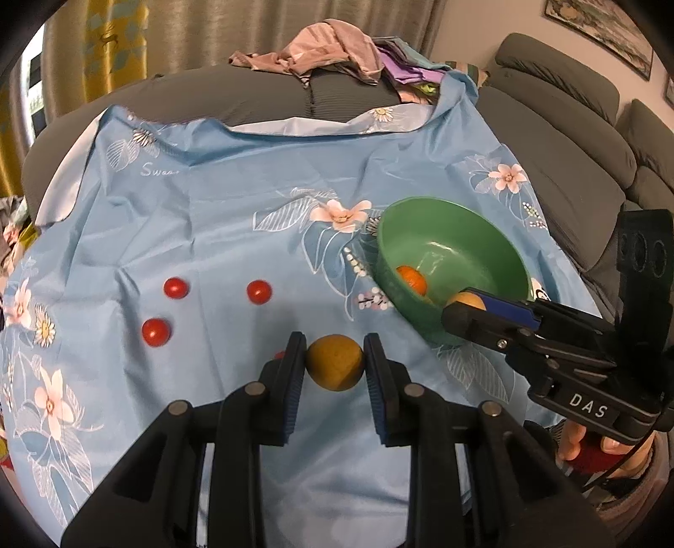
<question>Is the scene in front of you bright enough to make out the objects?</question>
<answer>Yes, the lighting is good enough to see the objects clearly.</answer>
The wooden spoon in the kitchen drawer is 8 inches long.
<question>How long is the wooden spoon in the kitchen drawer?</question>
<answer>8 inches.</answer>
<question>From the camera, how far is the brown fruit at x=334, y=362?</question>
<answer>10.3cm</answer>
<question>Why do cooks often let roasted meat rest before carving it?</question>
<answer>Resting helps the meat keep more of its juices when it is cut.</answer>
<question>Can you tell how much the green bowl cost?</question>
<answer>No, I can't tell the bowl's price from a photo.</answer>
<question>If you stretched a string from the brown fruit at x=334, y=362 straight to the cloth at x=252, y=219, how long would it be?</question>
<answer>26.4cm</answer>
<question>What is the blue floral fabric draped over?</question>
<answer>It is draped over a dark grey sofa.</answer>
